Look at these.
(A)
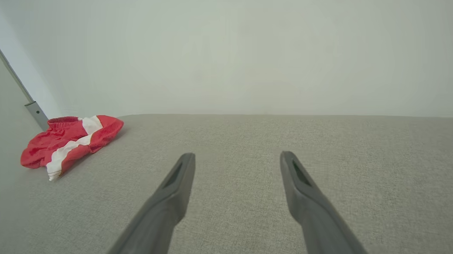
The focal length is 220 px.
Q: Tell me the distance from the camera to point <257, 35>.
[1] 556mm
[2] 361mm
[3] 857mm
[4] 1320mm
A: [1]
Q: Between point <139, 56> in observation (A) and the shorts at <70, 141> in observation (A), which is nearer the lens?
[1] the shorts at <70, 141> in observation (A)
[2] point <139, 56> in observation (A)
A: [1]
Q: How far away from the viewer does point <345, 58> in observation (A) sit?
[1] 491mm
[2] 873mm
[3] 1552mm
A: [1]
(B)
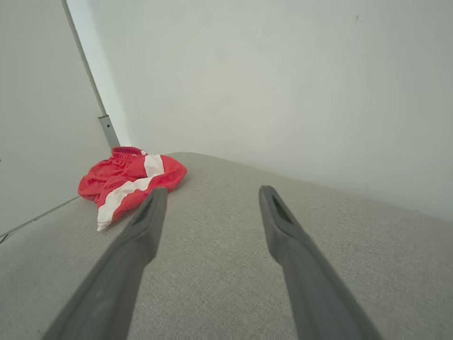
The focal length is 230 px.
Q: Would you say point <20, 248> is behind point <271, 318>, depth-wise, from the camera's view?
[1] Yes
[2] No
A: [1]
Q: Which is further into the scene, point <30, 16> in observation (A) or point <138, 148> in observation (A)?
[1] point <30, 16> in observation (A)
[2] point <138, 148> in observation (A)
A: [1]
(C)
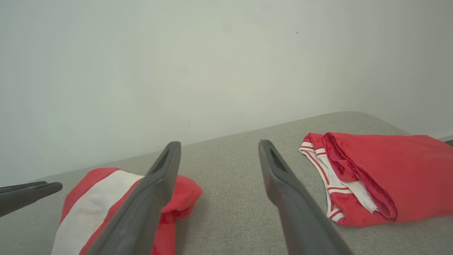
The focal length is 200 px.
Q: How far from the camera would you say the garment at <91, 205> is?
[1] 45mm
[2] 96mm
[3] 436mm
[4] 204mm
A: [4]
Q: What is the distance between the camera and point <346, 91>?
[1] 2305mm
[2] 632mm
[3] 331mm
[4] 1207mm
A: [2]
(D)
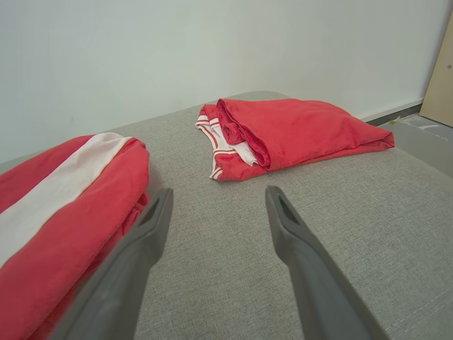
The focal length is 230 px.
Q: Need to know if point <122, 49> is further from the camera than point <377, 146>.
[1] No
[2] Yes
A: [2]
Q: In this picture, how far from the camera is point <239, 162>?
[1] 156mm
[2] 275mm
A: [2]
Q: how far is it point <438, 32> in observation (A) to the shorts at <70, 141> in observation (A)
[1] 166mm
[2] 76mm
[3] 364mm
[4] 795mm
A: [4]
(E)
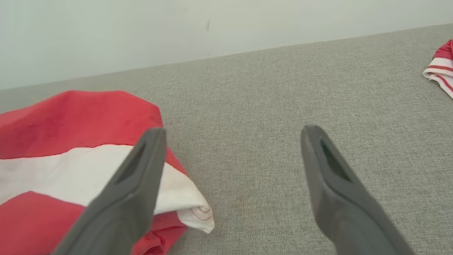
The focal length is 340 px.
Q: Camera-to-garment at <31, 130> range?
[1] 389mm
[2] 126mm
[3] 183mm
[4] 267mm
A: [4]
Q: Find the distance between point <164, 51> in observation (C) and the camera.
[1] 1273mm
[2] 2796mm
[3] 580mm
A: [3]
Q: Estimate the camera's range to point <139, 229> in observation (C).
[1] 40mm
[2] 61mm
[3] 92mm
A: [2]
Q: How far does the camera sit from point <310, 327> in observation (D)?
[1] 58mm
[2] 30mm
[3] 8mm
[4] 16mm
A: [1]
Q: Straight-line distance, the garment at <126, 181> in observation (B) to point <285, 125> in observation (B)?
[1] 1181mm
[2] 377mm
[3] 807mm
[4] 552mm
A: [2]
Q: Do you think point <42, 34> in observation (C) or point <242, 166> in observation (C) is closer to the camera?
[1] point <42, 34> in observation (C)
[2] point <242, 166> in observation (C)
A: [2]
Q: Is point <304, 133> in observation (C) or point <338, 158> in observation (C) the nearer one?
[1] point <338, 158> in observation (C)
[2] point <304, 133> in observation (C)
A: [1]
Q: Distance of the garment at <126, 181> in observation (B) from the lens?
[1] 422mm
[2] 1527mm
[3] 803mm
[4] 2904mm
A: [1]
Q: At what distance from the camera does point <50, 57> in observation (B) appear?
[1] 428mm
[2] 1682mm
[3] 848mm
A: [3]
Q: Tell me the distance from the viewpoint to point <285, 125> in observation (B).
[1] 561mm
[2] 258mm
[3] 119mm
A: [1]
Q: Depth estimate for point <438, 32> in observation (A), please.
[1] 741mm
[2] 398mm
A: [2]
